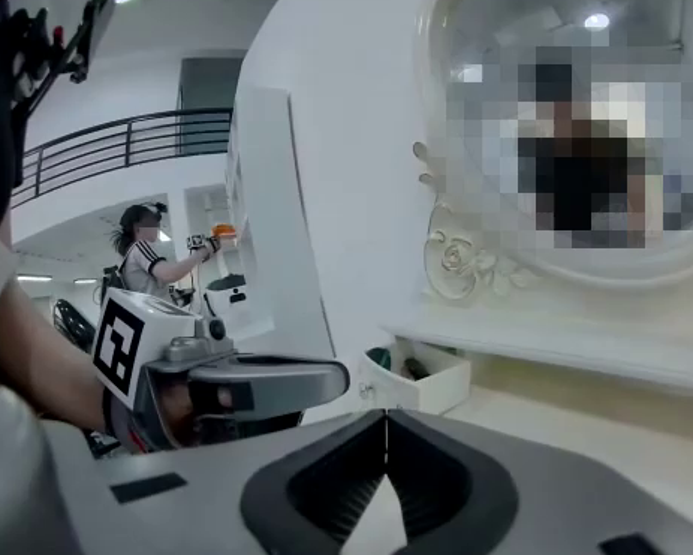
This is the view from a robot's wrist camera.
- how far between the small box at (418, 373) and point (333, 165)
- About 69.4 cm
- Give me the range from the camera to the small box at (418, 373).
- About 34.1 cm
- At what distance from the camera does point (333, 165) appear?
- About 74.4 cm
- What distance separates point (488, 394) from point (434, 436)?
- About 26.8 cm
